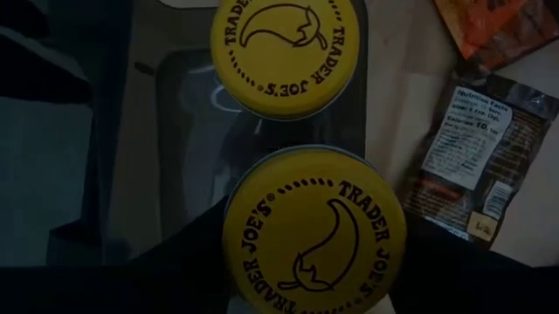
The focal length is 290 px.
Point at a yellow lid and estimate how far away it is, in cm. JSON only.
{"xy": [286, 40], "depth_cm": 7.8}
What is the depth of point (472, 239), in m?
0.188
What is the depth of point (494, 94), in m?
0.186
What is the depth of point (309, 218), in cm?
7.2
